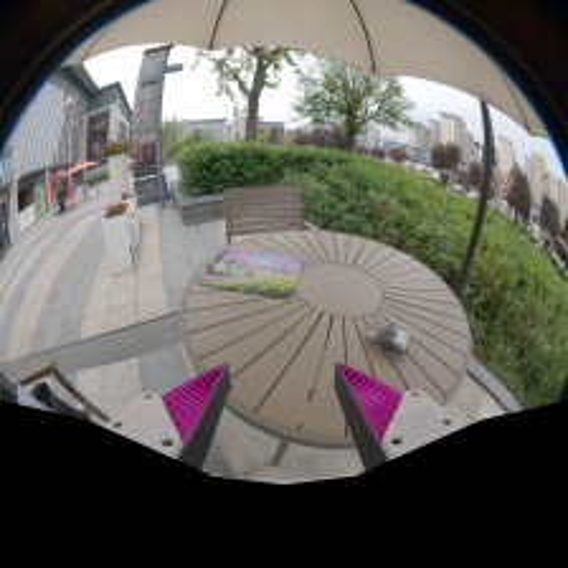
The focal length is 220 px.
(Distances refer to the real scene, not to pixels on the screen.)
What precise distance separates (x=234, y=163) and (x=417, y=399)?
3.949 metres

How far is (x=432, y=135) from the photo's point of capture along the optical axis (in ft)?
13.541

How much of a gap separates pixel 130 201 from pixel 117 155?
2613mm

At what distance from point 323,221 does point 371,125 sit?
15.791 ft

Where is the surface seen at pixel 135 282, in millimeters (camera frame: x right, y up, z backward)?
(-1512, 5, -1891)

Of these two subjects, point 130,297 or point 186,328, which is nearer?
point 186,328

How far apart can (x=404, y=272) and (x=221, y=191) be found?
350.7cm

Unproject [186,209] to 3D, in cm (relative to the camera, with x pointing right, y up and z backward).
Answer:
(-149.6, 113.1, -303.0)

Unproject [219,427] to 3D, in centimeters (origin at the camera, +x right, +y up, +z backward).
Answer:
(-34.9, -77.5, -97.1)

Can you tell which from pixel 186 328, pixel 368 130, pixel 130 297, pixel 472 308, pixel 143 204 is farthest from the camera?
pixel 368 130

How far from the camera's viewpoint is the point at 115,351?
46.96 inches

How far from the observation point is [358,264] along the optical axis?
0.722 meters

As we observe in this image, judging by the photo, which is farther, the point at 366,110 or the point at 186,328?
the point at 366,110

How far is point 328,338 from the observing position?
1.487 ft

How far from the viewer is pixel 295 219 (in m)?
1.407

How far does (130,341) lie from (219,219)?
8.261 feet

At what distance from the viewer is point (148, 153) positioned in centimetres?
376.4

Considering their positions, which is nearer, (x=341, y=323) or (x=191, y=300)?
(x=341, y=323)

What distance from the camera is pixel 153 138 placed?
140.87 inches

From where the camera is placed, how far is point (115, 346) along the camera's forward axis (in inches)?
48.40

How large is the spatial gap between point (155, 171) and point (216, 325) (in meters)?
5.371

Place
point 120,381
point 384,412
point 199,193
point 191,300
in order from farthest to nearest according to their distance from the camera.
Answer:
point 199,193, point 120,381, point 191,300, point 384,412

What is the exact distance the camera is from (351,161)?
3.689 meters
